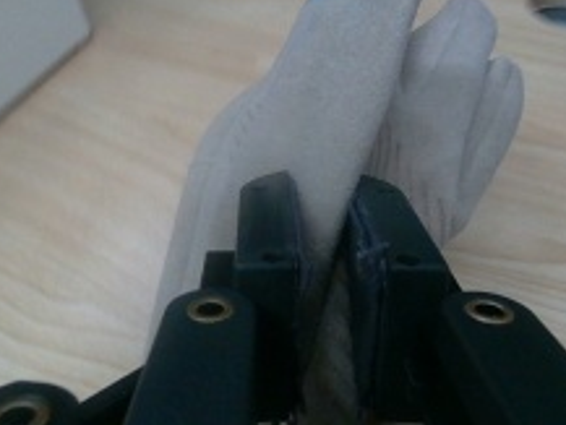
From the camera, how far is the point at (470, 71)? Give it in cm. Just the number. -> 14.5
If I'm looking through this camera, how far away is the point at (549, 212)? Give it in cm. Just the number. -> 22.0
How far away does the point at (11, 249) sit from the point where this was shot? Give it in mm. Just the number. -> 224
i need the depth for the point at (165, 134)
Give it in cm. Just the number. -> 26.0
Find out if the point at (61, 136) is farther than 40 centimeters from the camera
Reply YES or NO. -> NO.
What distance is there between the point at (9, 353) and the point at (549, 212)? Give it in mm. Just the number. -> 205
